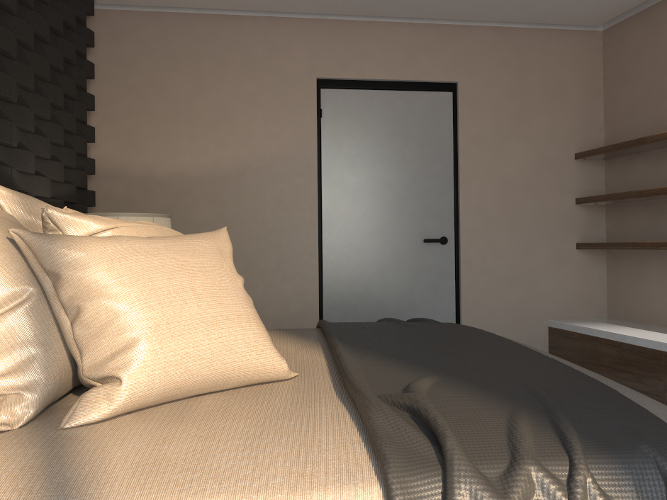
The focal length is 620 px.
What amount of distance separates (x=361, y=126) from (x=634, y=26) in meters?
1.99

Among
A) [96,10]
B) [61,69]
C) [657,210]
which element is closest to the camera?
[61,69]

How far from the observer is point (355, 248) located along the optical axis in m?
4.36

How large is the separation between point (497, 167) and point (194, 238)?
324 centimetres

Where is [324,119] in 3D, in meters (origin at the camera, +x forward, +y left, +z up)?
(4.34, 0.06, 0.91)

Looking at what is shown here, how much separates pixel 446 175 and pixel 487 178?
0.29 meters

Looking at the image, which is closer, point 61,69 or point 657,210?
point 61,69

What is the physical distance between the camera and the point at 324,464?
1044 millimetres

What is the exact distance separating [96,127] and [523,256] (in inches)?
119

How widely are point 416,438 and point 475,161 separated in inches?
139

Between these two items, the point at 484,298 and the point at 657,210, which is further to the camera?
the point at 484,298

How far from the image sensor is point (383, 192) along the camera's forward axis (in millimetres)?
4365

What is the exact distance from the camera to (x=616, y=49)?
167 inches

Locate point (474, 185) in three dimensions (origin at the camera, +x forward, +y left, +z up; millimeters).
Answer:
(4346, -1002, 461)

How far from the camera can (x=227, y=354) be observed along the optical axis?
1.36 metres

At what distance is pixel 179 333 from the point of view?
1297mm

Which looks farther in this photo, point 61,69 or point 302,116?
point 302,116

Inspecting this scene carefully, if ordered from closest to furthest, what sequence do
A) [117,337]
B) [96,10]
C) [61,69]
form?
[117,337]
[61,69]
[96,10]

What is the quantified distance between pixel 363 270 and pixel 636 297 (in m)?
1.89

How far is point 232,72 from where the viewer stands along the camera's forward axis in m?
4.25

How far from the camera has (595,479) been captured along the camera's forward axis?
980mm

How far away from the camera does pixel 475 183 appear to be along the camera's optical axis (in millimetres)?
4344

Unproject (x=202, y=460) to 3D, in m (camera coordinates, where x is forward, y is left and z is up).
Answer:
(1.06, 0.21, -0.35)
